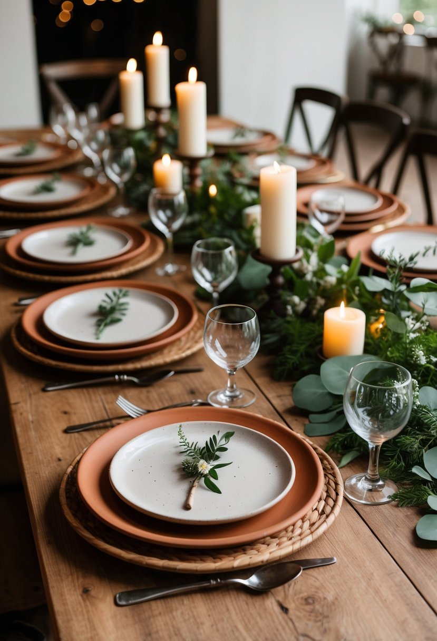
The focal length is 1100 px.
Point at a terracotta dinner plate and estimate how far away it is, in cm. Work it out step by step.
Pixel: (196, 534)
Opposite edges: (77, 484), (321, 482)
Size in the image = sqrt((321 - 77)**2 + (484 - 482)**2) = 244 px
Real size ~ 29.3 cm
Distance from the camera = focal length * real size / size in the image = 1100 * 29.3 / 244 = 132.1 cm
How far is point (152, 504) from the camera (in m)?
1.294
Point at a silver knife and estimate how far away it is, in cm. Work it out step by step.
Pixel: (211, 583)
Opposite edges: (115, 601), (336, 558)
Size in the image = sqrt((336 - 115)**2 + (601 - 558)**2) = 225 px
Real size ~ 24.9 cm
Distance from the camera = focal length * real size / size in the image = 1100 * 24.9 / 225 = 121.7 cm
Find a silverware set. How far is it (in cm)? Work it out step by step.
Pixel: (250, 583)
Opposite edges: (116, 601), (335, 562)
Size in the image = sqrt((335 - 116)**2 + (601 - 562)**2) = 222 px
Real size ~ 24.9 cm
Distance from the camera = focal length * real size / size in the image = 1100 * 24.9 / 222 = 123.4 cm
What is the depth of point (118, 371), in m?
1.676
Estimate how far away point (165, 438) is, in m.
1.422
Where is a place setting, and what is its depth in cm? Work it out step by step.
Pixel: (109, 327)
Opposite edges: (11, 331), (200, 321)
Size in the image = sqrt((200 - 11)**2 + (331 - 321)**2) = 189 px
Real size ~ 30.5 cm
Distance from the camera = focal length * real size / size in the image = 1100 * 30.5 / 189 = 177.5 cm
